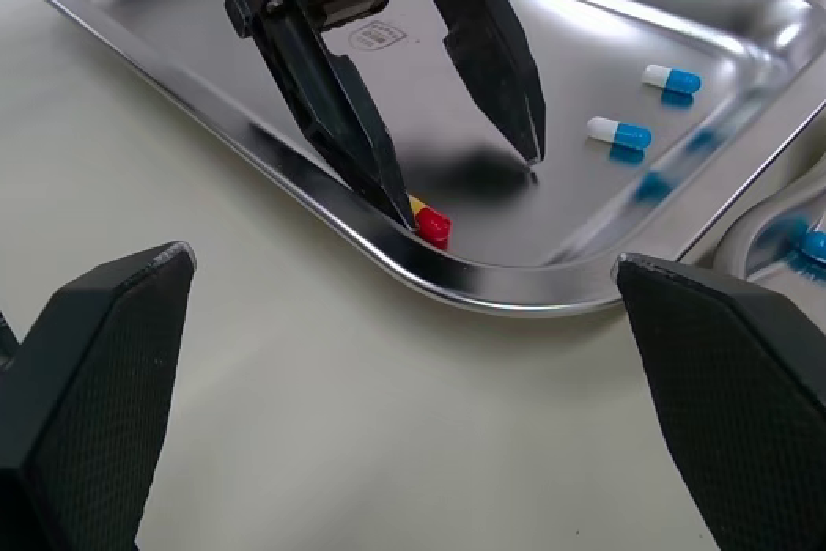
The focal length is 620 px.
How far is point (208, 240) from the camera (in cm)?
19.1
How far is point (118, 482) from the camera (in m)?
0.070
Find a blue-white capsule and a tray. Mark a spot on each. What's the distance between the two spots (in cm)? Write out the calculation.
Blue-white capsule: at (630, 136), depth ≈ 20.4 cm
Tray: at (612, 2), depth ≈ 27.5 cm
Difference in the image plane ≈ 7.5 cm
Depth difference = 27.5 - 20.4 = 7.1 cm
Distance = √(difference in the image plane² + depth difference²) = √(7.5² + 7.1²) = 10.3 cm
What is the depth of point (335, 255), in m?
0.183
